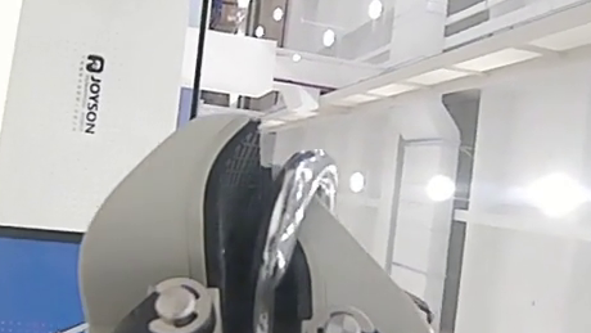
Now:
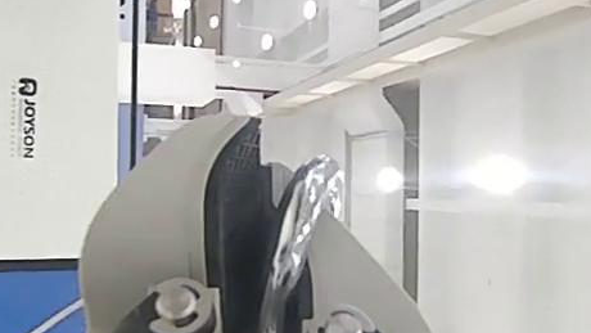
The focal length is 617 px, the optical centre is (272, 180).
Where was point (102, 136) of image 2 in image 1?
[161, 119]
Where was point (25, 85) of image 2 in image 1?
[92, 62]
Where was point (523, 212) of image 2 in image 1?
[576, 235]
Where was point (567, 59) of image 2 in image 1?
out of view
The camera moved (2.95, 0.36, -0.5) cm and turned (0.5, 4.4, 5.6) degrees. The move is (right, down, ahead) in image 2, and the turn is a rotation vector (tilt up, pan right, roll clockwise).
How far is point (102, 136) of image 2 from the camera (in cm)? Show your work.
Same point in image 1: (161, 119)
Lens distortion: small
Corrected for the turn = (161, 119) rotated by (-0.5, -4.4, -5.6) degrees = (106, 137)
Parallax in x = 106 - 102 = 4 px, too small to triangulate
Estimated depth: about 321.6 cm
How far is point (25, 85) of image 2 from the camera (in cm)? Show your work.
Same point in image 1: (92, 62)
Lens distortion: small
Corrected for the turn = (92, 62) rotated by (-0.5, -4.4, -5.6) degrees = (29, 85)
Parallax in x = 29 - 25 = 4 px, too small to triangulate
Estimated depth: about 309.8 cm
